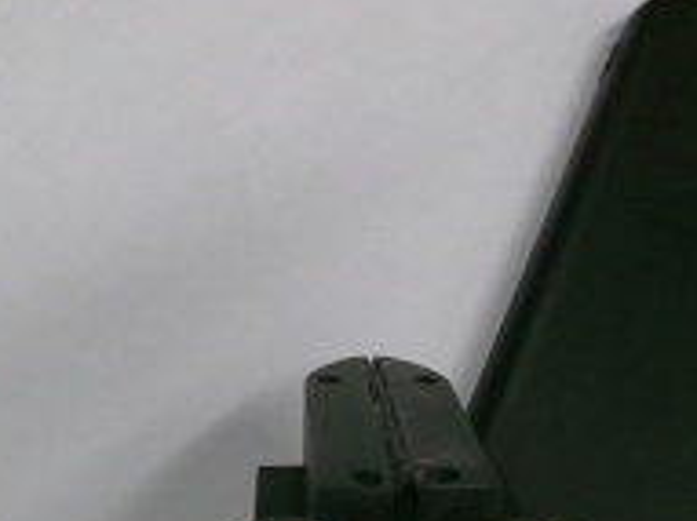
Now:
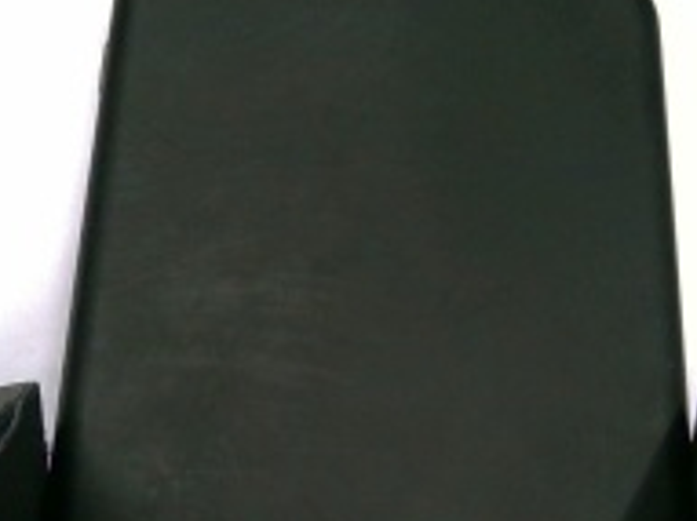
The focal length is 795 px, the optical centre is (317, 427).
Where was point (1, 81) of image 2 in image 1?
[478, 87]
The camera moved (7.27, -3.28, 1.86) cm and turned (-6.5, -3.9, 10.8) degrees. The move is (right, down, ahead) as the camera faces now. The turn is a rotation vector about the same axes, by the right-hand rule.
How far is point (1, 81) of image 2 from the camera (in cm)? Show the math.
In image 1: (478, 87)
Lens distortion: small
With the camera's turn undone = (478, 87) rotated by (6.5, 3.9, -10.8) degrees = (466, -63)
Shift in x = 466 - 1 = 465 px
Pixels from centre = 466 - 317 = 149 px
Depth = (focal length * move right - pixels from centre * move ahead) / shift = (795 * 7.27 - 149 * 1.86) / 465 = (5779.65 - 277.14) / 465 = 5502.51 / 465 = 11.8 cm
